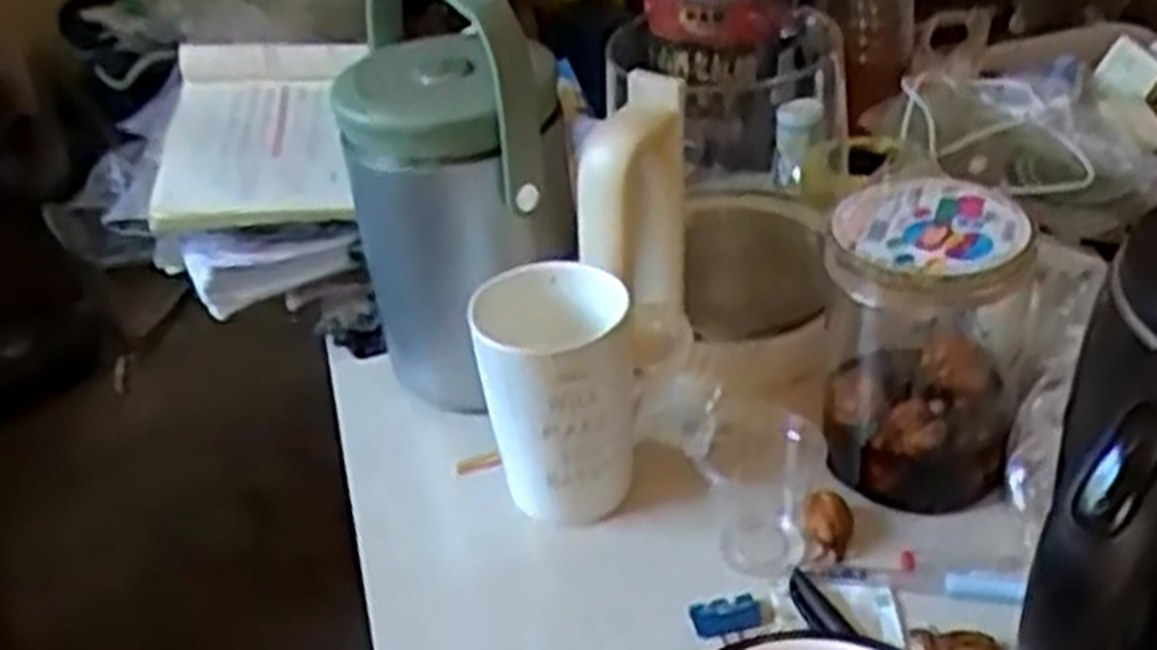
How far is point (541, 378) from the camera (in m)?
0.626
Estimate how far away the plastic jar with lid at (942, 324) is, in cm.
65.1
